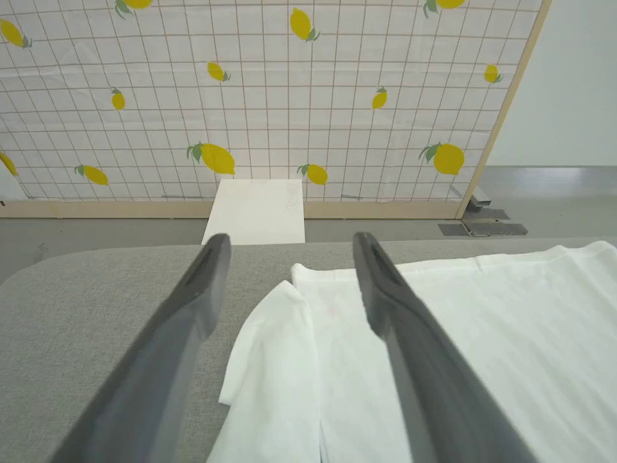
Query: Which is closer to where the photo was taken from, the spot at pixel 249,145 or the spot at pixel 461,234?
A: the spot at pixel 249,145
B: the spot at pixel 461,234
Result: A
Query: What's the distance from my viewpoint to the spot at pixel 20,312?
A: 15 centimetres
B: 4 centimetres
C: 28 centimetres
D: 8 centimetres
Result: C
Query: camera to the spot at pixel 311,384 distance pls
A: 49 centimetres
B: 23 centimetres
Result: B
